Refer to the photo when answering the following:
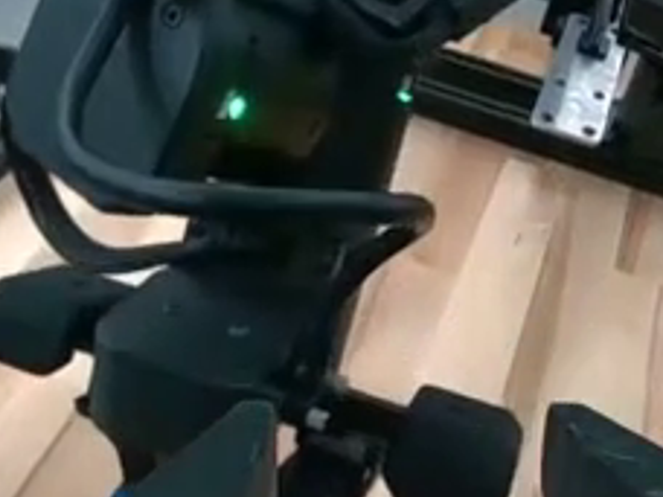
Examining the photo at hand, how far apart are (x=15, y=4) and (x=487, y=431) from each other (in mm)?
2383

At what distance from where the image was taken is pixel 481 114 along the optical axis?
0.71 metres

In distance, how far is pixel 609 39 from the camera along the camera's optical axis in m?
0.74

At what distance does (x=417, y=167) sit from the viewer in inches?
26.59

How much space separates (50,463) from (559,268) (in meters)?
0.34

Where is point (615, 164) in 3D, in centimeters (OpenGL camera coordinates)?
(20.8, 6.2, -69.6)

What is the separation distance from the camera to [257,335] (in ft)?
0.80

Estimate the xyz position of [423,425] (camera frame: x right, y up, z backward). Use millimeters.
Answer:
(27, -52, -277)

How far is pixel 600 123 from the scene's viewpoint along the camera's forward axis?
0.70 meters

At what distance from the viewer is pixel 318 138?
0.25 m

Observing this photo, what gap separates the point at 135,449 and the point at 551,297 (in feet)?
1.29

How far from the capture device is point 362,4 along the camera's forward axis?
9.38 inches

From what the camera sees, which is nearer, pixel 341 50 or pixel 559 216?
pixel 341 50

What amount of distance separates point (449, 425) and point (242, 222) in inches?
3.64

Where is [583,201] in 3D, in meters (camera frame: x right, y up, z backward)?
(0.178, 0.032, -0.670)

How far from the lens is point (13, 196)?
0.57m

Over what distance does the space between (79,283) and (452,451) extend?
0.13m

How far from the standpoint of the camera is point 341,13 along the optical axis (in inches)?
9.41

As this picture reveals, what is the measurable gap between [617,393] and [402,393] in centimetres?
12.6

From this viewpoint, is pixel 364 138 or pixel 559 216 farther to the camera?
pixel 559 216
